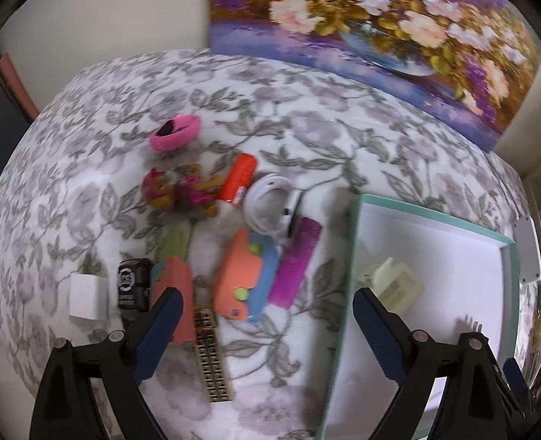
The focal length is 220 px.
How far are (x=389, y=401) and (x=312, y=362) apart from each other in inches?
3.75

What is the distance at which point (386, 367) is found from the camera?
0.067 meters

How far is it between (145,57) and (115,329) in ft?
1.735

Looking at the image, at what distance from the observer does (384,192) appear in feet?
0.716

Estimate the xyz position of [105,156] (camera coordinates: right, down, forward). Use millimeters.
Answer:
(-218, -87, 228)

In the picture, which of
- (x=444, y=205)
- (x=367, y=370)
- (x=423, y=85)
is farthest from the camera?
(x=423, y=85)

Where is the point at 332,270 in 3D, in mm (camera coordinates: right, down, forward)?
(54, 43, 186)

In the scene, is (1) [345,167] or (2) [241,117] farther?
(2) [241,117]

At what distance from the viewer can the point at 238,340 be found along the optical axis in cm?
16.0

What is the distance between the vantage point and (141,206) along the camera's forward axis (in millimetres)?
202

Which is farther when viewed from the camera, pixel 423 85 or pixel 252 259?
pixel 423 85

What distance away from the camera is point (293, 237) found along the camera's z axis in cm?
19.3

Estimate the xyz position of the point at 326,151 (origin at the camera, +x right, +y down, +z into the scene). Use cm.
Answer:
(6.3, -7.7, 23.4)

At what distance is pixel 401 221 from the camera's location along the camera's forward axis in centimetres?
20.1

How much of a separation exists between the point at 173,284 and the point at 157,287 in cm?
2.0

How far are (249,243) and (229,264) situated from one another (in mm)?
23

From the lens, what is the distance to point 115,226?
19.2 centimetres

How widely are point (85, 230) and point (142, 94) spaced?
9.30 inches

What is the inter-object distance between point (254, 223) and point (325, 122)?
0.149 m

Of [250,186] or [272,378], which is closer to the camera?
[272,378]

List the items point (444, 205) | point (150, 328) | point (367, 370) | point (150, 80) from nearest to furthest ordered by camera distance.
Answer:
1. point (150, 328)
2. point (367, 370)
3. point (444, 205)
4. point (150, 80)

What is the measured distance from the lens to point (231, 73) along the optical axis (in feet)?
0.970

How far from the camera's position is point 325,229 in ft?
0.655
